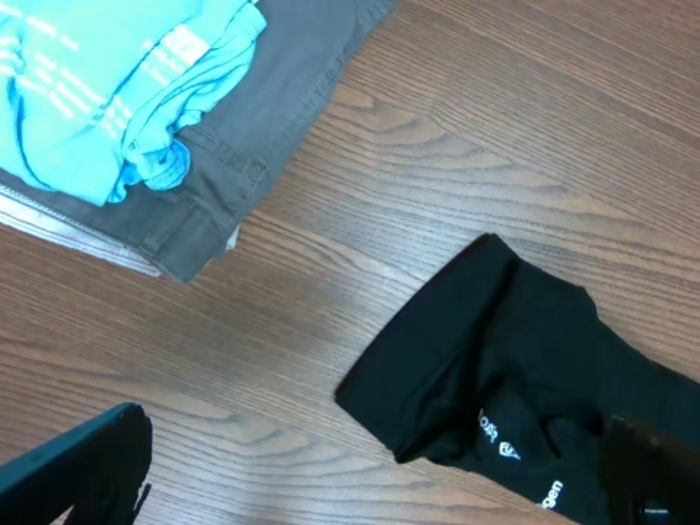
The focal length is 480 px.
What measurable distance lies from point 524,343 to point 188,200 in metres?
0.29

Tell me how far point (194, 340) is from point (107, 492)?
1.047 feet

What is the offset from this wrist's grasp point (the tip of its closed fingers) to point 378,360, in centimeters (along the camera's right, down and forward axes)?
(2.0, 4.9, 30.6)

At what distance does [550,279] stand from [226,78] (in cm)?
30.5

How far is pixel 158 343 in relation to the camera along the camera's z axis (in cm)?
39.1

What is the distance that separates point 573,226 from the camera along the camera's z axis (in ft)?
1.34

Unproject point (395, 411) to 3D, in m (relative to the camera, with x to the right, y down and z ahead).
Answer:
(0.040, 0.128, 0.403)

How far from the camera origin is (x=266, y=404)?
39.8cm

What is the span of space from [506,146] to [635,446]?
0.36 m

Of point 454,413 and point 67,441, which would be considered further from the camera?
point 454,413

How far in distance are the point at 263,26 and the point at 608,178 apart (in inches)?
12.38

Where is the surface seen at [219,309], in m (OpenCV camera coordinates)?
(-0.106, 0.039, 0.393)

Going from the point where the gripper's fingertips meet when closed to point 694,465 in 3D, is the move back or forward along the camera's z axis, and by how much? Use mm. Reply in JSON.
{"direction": "back", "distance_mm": 28}

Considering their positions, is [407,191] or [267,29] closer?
[267,29]

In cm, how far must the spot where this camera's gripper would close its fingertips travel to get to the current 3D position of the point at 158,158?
27.3

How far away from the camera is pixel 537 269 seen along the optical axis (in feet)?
1.33

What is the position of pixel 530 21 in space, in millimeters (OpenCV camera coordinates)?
(156, -210, 401)

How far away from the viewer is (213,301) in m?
0.39

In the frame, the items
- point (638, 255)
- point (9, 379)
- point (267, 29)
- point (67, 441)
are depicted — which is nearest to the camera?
point (67, 441)

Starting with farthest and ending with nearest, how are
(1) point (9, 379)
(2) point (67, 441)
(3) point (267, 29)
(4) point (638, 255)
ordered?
(4) point (638, 255) → (1) point (9, 379) → (3) point (267, 29) → (2) point (67, 441)

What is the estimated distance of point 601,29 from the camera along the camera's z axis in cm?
40.5

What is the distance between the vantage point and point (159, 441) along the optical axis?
1.291 feet

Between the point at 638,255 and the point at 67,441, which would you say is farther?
the point at 638,255

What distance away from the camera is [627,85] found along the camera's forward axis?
0.41m

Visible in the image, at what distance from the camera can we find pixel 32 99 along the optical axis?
0.946ft

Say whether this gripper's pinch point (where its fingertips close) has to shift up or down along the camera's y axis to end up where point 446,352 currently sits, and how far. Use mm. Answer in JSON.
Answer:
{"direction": "down", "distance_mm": 43}

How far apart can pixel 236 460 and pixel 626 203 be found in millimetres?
406
